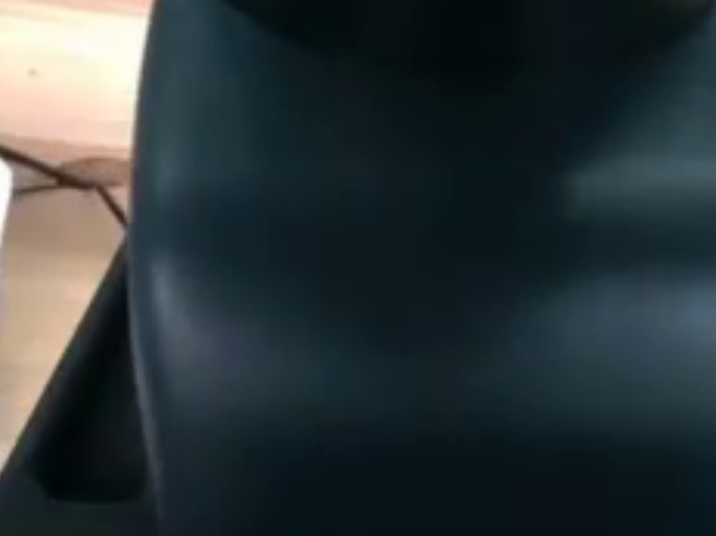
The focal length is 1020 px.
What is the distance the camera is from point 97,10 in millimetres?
624

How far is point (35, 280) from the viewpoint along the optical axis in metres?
0.515

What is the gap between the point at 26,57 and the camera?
648 mm

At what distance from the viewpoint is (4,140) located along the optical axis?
0.658m

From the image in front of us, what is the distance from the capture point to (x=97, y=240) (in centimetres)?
55.1
